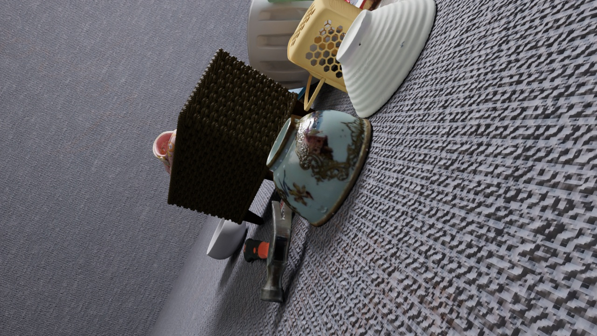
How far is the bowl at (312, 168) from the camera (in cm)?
56.8
